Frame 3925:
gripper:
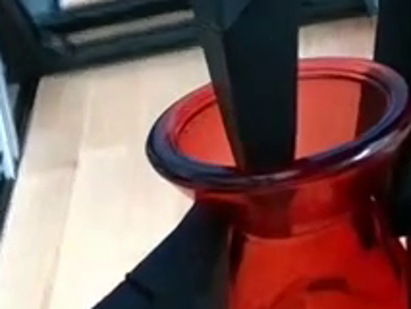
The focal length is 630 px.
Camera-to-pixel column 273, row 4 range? 3.2 inches.
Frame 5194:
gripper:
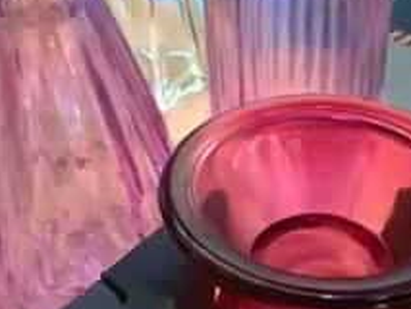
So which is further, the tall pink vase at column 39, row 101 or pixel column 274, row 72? Pixel column 274, row 72.
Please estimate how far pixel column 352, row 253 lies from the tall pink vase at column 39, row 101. 3.3 inches.
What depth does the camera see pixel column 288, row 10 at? 7.0 inches.
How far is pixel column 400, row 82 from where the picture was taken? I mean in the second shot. 88.2 inches.
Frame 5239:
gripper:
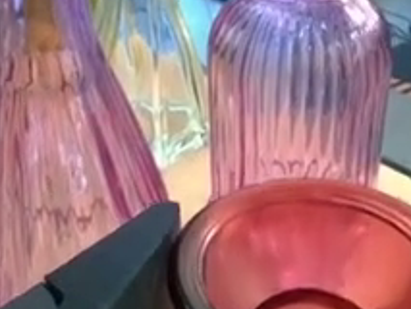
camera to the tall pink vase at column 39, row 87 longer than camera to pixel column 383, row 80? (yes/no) No.
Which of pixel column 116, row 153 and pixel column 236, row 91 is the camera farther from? Pixel column 236, row 91.
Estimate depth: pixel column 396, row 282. 3.7 inches.
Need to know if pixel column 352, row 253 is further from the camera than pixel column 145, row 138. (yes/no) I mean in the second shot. No.
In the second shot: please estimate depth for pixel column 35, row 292 6.5 inches.
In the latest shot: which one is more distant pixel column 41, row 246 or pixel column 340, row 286 Pixel column 41, row 246.
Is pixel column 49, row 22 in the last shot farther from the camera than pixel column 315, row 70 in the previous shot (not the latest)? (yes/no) No.
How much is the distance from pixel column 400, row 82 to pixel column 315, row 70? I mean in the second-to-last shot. 85.7 inches.
